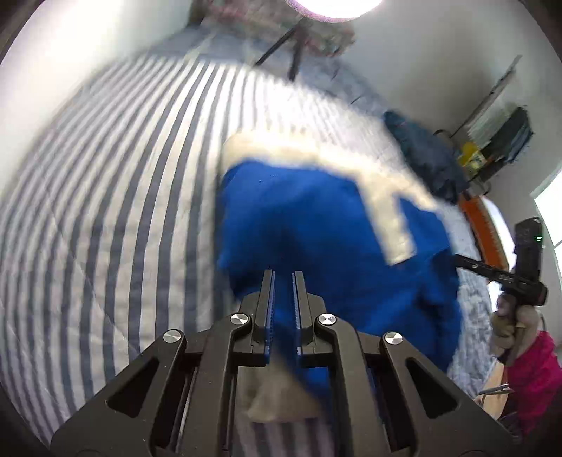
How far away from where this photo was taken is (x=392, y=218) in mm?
213

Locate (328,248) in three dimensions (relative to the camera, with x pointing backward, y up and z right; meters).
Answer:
(-0.154, -0.018, 0.033)

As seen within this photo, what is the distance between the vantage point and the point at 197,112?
0.255 metres

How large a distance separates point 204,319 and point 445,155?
70.4 centimetres

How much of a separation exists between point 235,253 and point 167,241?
2.54 inches

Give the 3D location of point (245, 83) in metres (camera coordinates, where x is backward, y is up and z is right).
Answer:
(-0.365, 0.280, -0.075)

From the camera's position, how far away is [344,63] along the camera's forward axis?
46.58 inches

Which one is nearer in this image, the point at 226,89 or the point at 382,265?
the point at 382,265

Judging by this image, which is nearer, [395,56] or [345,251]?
[345,251]

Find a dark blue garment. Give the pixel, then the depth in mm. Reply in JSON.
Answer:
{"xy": [425, 154], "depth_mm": 431}

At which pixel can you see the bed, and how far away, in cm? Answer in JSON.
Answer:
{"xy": [105, 210], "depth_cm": 14.1}

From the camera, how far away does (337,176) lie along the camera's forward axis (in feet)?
0.648

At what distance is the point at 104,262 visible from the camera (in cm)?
12.3

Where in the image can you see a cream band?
(380, 210)

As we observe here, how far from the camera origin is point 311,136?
0.339 meters

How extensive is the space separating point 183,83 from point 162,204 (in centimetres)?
25.6

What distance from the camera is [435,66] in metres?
1.154

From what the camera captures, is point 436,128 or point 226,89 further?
point 436,128

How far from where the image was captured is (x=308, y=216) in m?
0.156

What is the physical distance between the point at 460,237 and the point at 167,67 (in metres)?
0.752
